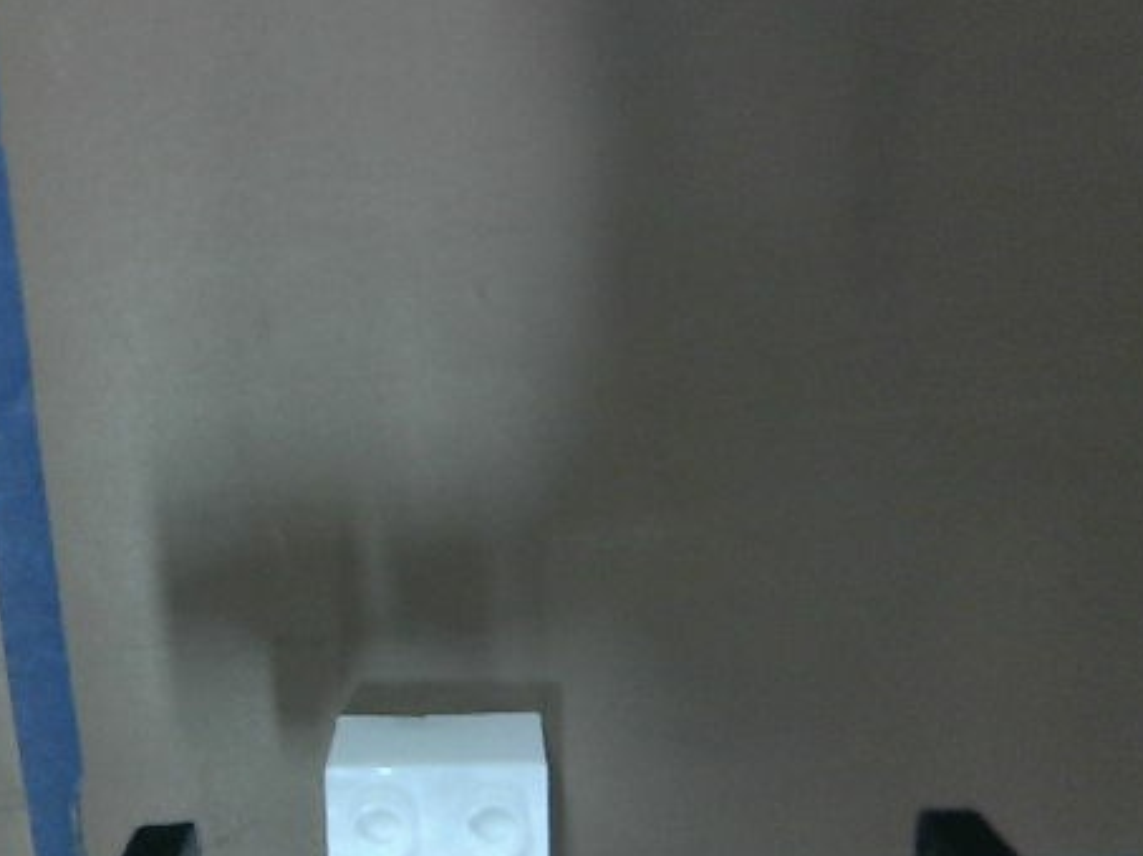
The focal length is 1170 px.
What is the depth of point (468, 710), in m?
0.19
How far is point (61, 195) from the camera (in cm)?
17.9
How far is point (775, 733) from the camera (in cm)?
18.8
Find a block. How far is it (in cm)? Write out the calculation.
Location: (437, 799)
Edges: (329, 845), (549, 842)
Span in pixels = √((549 - 329)² + (845 - 842)²) = 220 px
True span ≈ 3.2 cm
Depth = focal length · true span / span in pixels = 1170 · 3.2 / 220 = 17.0 cm
